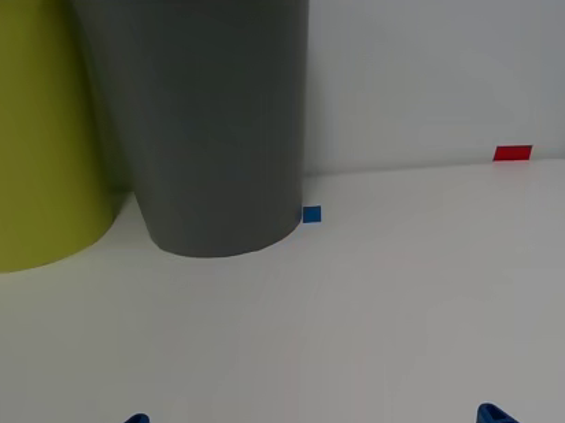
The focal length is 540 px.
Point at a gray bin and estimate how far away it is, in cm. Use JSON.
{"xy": [207, 99], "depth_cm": 43.2}
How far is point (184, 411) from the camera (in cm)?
34.9
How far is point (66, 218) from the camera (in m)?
0.531
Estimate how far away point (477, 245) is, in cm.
48.6
